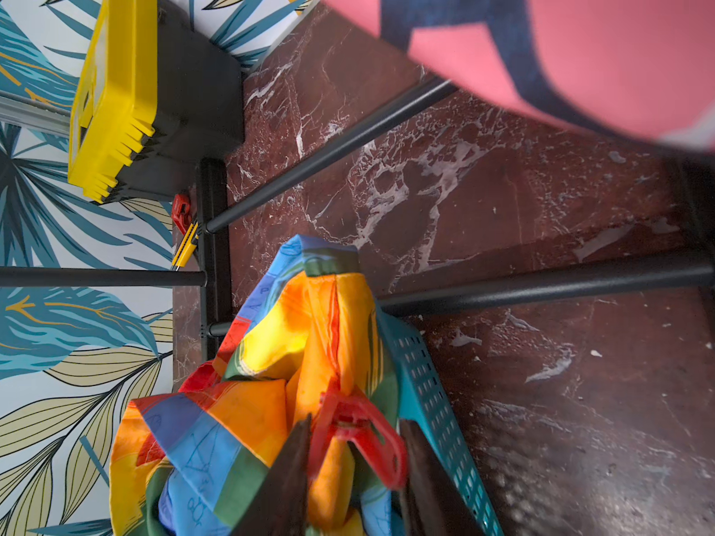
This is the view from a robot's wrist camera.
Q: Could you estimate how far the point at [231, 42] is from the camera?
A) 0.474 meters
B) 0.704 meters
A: A
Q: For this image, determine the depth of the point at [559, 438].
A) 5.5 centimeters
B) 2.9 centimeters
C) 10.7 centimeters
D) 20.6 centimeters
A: D
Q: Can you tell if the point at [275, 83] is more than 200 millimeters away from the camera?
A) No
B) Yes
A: B
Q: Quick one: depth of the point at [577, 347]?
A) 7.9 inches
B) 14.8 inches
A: A
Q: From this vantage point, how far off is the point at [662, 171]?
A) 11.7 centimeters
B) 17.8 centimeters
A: B
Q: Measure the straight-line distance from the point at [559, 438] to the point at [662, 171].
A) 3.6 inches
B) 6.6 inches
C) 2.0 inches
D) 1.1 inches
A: B
